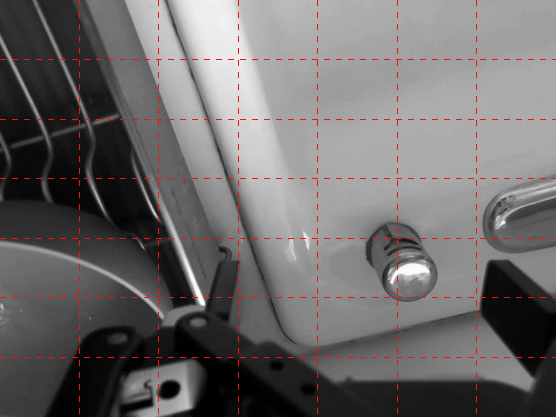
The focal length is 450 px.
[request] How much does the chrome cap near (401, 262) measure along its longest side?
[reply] 6.4 centimeters.
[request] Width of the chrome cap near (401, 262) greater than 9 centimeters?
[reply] Nope.
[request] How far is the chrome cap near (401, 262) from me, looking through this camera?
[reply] 32.3 centimeters.
